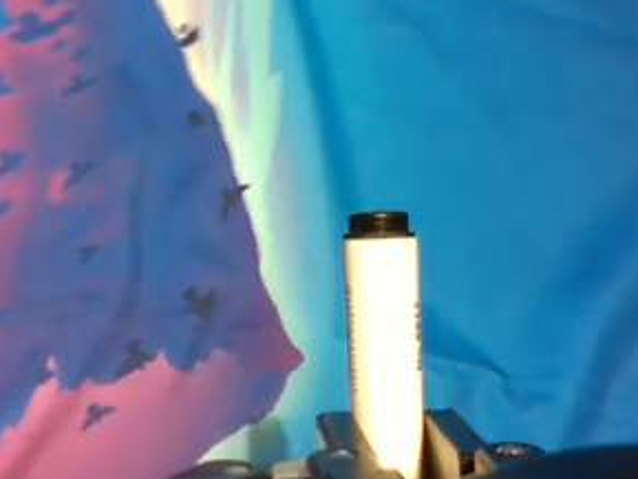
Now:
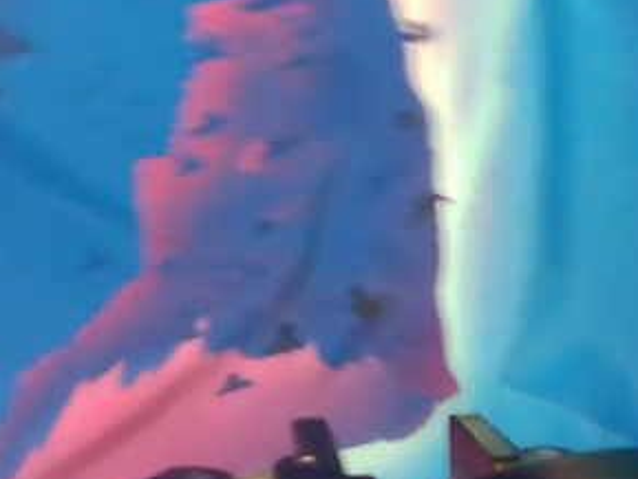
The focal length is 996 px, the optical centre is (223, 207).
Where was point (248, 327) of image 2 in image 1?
[96, 354]
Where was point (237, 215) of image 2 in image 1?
[59, 248]
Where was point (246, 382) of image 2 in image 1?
[107, 409]
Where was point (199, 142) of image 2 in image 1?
[3, 182]
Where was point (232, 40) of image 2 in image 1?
[13, 74]
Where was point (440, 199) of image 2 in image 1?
[245, 188]
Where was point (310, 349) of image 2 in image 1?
[160, 359]
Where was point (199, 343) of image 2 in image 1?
[54, 383]
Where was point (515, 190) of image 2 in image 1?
[309, 169]
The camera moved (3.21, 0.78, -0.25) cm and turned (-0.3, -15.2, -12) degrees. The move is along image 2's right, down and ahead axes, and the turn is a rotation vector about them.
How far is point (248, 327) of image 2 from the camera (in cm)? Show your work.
Same point in image 1: (96, 354)
Lens distortion: small
With the camera's turn undone = (96, 354) rotated by (0.3, 15.2, 12) degrees = (333, 346)
Parallax in x = 333 - 248 = 85 px
Pixels from centre = 333 - 223 = 110 px
Depth = (focal length * move right - pixels from centre * move ahead) / parallax = (996 * 3.21 - 110 * (-0.25)) / 85 = (3197.16 - (-27.5)) / 85 = 3224.66 / 85 = 37.9 cm
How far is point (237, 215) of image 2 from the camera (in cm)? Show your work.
Same point in image 1: (59, 248)
Lens distortion: small
With the camera's turn undone = (59, 248) rotated by (0.3, 15.2, 12) degrees = (319, 235)
Parallax in x = 319 - 237 = 82 px
Pixels from centre = 319 - 223 = 96 px
Depth = (focal length * move right - pixels from centre * move ahead) / parallax = (996 * 3.21 - 96 * (-0.25)) / 82 = (3197.16 - (-24)) / 82 = 3221.16 / 82 = 39.3 cm
